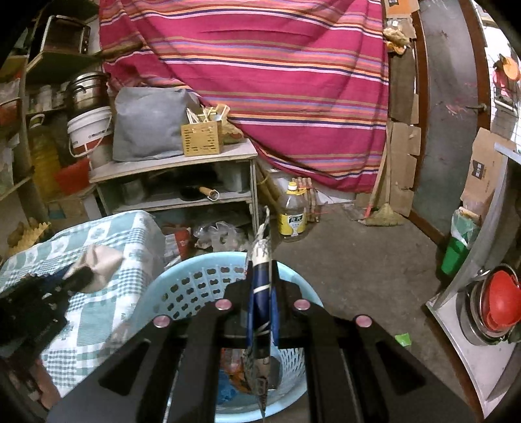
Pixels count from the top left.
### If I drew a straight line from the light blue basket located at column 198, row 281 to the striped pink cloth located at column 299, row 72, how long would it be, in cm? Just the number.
110.7

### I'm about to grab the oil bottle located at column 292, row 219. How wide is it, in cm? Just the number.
14.6

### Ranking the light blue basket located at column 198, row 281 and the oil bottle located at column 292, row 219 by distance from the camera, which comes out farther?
oil bottle

